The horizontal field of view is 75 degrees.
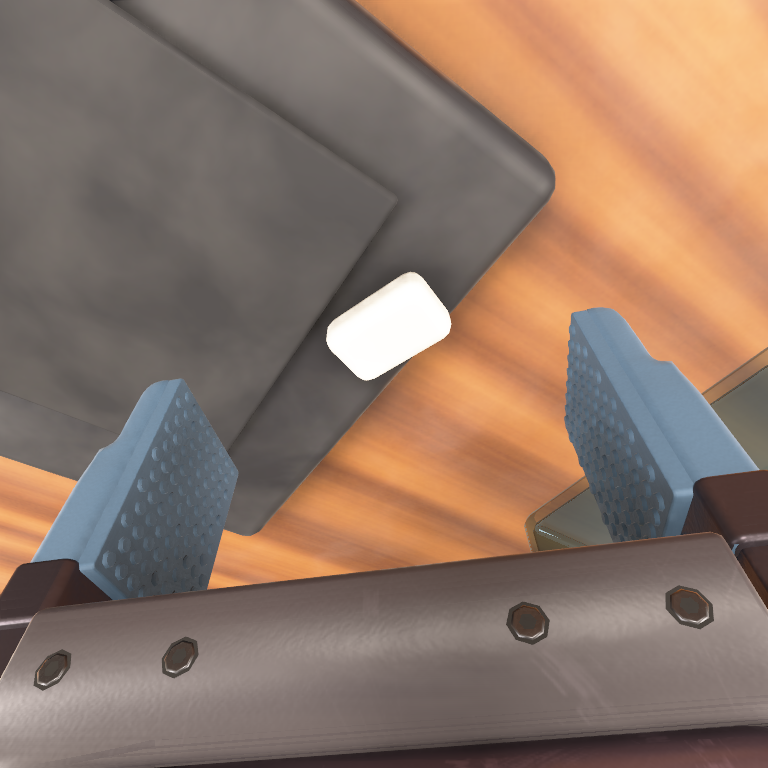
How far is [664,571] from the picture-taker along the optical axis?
59 mm

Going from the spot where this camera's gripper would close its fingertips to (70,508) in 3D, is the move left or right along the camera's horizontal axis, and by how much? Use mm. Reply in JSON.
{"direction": "left", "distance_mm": 60}

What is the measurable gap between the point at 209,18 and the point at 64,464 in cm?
18.4

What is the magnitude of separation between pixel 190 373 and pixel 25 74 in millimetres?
94

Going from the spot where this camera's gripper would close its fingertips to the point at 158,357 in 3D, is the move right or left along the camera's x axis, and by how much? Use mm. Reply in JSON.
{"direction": "left", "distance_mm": 79}

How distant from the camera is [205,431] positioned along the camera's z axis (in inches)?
5.19

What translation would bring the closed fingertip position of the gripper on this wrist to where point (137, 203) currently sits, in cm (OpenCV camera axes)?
(-6.9, -5.5, 0.8)

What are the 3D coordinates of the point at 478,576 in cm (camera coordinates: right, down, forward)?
(1.2, 2.4, 6.3)

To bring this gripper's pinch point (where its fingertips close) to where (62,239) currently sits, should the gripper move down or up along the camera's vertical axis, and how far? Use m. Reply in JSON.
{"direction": "up", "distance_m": 0.047}

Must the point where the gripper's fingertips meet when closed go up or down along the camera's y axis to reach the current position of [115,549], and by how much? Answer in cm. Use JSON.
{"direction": "down", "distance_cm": 2.6}

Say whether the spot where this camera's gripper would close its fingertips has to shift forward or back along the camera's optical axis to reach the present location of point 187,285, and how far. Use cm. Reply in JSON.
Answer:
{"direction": "forward", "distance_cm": 2.4}

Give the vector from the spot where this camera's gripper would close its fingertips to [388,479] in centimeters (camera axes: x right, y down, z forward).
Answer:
(0.3, 4.5, 12.7)

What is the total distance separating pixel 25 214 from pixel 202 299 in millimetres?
52

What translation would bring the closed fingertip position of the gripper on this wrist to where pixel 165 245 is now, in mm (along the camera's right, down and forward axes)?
(-65, -46, 16)

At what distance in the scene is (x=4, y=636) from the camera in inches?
3.07

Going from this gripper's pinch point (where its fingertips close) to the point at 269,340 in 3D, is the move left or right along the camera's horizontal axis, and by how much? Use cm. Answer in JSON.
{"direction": "left", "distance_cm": 3.9}

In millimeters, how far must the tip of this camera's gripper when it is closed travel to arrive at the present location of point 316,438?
82

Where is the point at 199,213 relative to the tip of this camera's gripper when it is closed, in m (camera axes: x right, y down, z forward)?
(-0.052, -0.053, 0.010)

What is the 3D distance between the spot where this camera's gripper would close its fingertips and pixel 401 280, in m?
0.042

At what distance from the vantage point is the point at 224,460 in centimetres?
14.0
